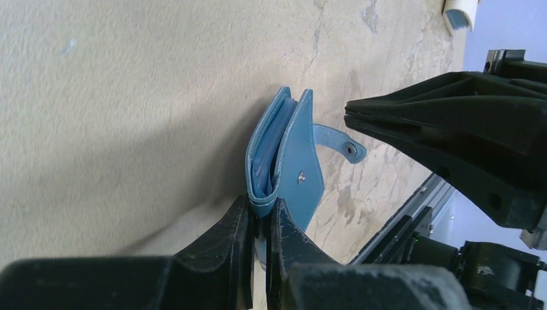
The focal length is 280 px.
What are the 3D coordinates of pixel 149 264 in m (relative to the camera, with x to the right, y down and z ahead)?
(-0.015, 0.013, 0.032)

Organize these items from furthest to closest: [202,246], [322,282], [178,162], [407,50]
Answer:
[407,50]
[178,162]
[202,246]
[322,282]

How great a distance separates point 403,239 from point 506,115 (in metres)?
0.330

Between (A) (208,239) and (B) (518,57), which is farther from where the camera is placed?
(B) (518,57)

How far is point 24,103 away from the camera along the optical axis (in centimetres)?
9.6

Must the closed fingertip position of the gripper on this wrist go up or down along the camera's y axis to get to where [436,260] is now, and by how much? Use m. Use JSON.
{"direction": "down", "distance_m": 0.120}

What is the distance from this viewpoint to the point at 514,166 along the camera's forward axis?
0.426 feet

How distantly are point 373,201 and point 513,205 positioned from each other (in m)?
0.205

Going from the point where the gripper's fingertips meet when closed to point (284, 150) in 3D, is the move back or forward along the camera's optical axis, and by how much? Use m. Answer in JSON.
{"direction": "back", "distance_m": 0.018}

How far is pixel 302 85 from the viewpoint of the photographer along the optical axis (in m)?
0.199

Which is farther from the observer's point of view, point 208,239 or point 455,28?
point 455,28

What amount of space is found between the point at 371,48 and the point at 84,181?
249mm

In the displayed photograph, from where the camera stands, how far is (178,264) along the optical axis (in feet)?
0.111

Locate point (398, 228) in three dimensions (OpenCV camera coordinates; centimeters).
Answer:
(18.0, 10.7, 40.8)

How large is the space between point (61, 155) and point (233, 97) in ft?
0.280

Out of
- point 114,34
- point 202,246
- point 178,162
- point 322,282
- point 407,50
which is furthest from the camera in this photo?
point 407,50

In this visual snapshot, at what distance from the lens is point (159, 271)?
31mm

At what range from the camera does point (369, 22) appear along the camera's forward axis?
9.79 inches

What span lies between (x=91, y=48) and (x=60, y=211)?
0.066m

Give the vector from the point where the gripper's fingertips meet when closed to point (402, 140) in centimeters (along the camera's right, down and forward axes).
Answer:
(8.7, -3.4, 2.6)

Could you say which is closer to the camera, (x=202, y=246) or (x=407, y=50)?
(x=202, y=246)

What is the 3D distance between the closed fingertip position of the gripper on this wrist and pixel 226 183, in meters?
0.030

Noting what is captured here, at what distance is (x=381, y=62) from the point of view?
0.279 meters

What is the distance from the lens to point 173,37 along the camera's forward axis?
0.129 m

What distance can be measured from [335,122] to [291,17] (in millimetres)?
94

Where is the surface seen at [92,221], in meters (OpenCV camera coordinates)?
(-0.079, 0.028, 0.118)

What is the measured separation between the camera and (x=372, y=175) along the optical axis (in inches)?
12.22
